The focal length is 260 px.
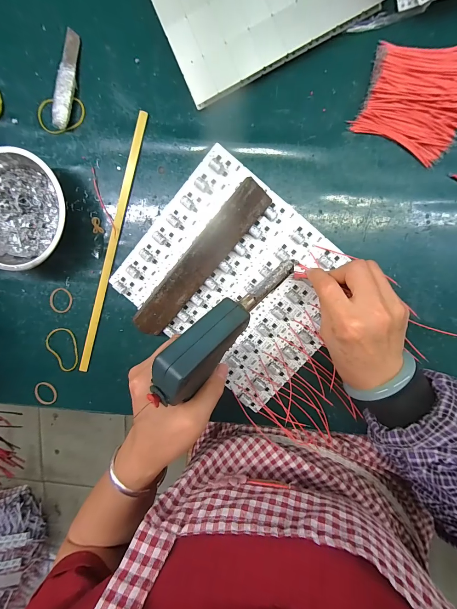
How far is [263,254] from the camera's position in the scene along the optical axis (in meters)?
0.301

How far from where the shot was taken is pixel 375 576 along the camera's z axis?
0.542ft

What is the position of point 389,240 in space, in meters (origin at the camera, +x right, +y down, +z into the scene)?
(0.175, -0.069, 0.287)

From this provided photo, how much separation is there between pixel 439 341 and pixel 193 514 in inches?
11.81

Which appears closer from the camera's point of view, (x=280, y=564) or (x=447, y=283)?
(x=280, y=564)

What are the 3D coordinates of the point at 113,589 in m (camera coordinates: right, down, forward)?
(-0.079, 0.195, 0.180)

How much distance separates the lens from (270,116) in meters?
0.287

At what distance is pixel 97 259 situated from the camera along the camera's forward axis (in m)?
0.320

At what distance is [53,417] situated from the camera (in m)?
1.185

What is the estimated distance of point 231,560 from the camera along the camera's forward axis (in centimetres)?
18.7

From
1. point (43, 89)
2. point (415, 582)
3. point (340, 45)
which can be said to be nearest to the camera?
point (415, 582)

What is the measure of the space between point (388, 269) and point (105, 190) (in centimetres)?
33.7

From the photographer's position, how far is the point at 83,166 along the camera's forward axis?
1.025ft

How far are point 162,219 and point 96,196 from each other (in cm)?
8.5

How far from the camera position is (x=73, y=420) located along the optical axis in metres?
1.257

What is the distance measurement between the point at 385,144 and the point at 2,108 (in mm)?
440

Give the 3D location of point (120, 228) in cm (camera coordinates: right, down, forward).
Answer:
(-12.9, -9.1, 31.5)

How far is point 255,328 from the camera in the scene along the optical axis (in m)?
0.308

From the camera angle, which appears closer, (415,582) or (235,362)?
(415,582)

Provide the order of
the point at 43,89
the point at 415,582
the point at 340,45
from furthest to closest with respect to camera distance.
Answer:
the point at 43,89 → the point at 340,45 → the point at 415,582

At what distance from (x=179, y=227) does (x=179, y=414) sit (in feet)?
0.663

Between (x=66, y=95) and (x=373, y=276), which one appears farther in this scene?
(x=66, y=95)

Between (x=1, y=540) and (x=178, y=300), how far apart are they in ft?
5.308
